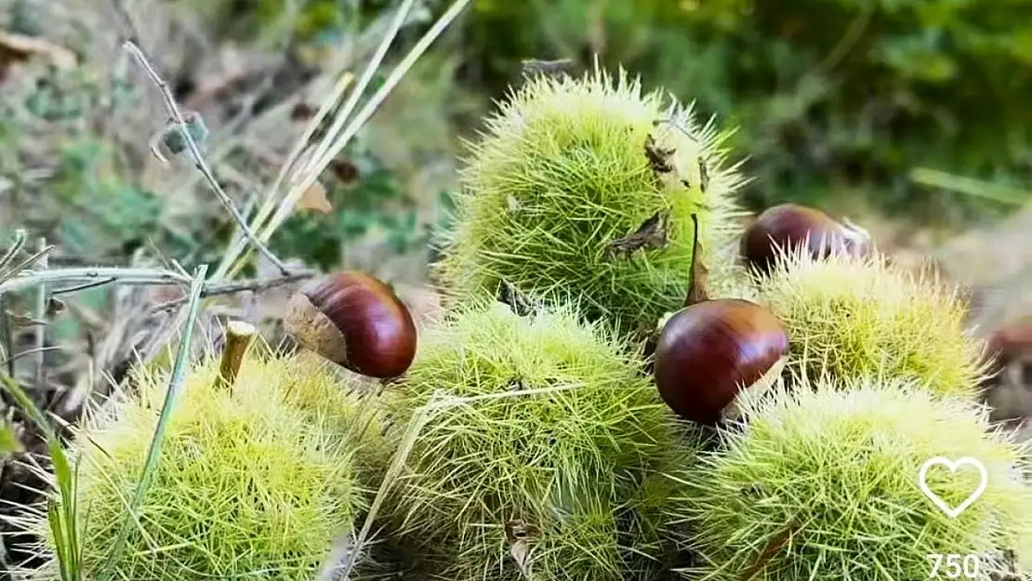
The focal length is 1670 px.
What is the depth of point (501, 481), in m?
0.352
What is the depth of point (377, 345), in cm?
37.0
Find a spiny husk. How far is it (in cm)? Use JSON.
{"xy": [591, 200], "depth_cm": 39.8}
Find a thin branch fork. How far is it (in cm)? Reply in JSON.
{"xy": [198, 156], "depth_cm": 40.3}
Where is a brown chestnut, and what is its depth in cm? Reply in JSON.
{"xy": [715, 355], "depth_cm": 35.0}
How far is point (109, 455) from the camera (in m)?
0.346
